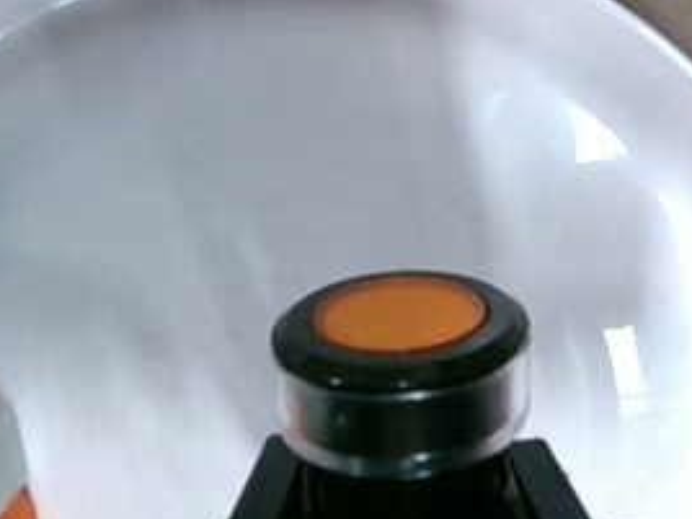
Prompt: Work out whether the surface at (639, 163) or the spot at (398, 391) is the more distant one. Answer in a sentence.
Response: When the surface at (639, 163) and the spot at (398, 391) are compared by camera distance, the farther is the surface at (639, 163).

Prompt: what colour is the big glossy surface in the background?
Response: It's white, with a greyish tint.

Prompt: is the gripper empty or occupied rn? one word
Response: Occupied

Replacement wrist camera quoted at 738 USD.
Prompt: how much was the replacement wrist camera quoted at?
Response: 738 USD

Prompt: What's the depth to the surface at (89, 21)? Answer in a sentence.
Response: The distance between the lens and the surface at (89, 21) is 15.1 centimeters.

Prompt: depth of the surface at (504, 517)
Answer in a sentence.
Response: Looking through the camera, the surface at (504, 517) is about 13.3 centimeters away.

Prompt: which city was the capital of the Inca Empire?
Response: Cusco

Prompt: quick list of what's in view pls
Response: Black gripper jaws, a round black-rimmed piece with an orange top, a shiny whitish curved surface, and part of a grey and orange item at the bottom left.

